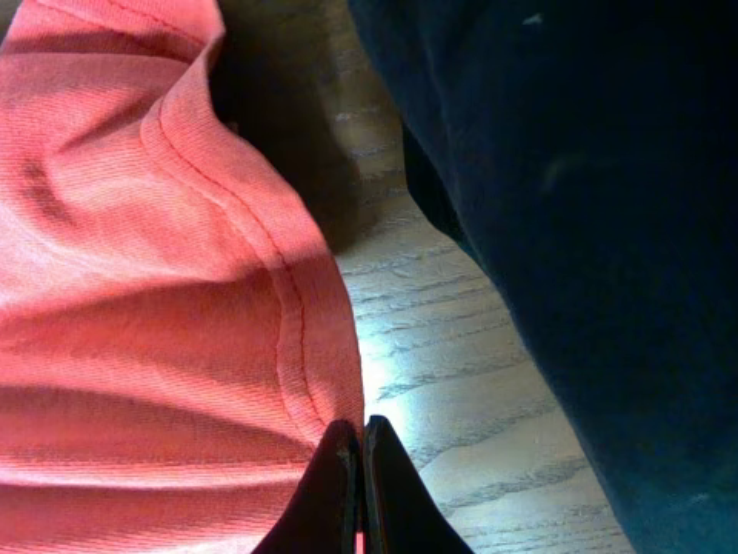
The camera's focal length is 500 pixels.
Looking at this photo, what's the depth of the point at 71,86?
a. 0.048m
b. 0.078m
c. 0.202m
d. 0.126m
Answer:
d
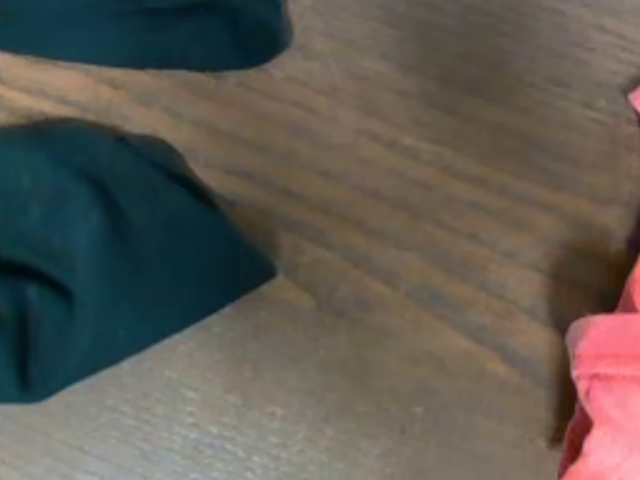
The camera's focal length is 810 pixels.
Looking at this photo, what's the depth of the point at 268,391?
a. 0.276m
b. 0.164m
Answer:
a
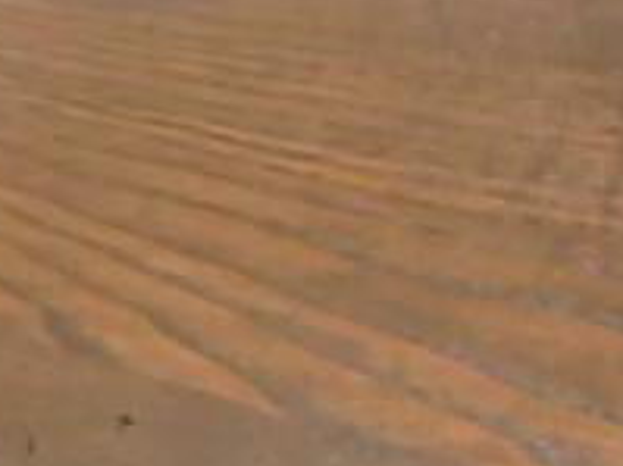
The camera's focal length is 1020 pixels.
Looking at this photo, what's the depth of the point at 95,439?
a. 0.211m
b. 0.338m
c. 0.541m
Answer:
b
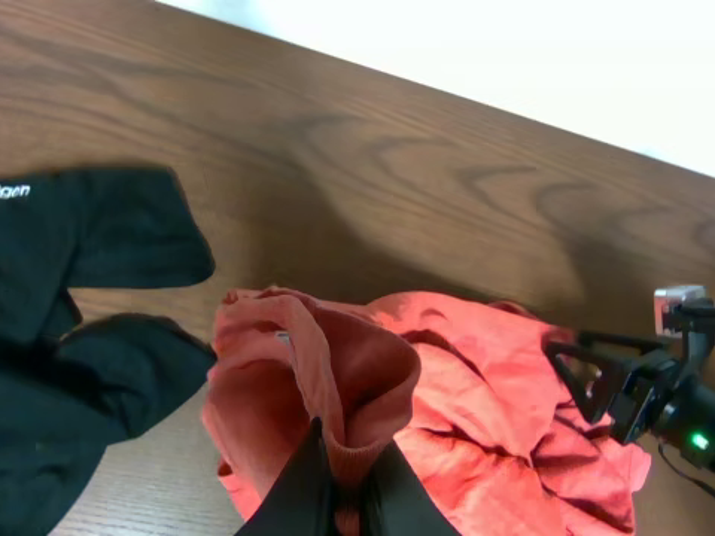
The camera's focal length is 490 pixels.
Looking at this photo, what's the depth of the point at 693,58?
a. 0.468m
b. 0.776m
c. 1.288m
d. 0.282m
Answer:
a
